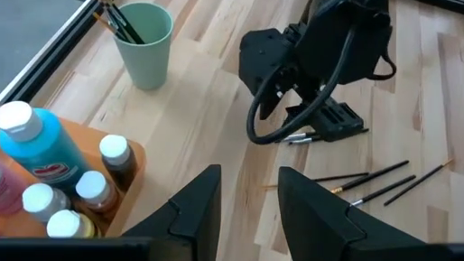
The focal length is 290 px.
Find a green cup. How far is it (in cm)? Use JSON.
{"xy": [145, 57], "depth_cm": 38.2}
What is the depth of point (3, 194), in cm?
29.5
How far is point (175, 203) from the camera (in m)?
0.075
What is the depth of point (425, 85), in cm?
53.3
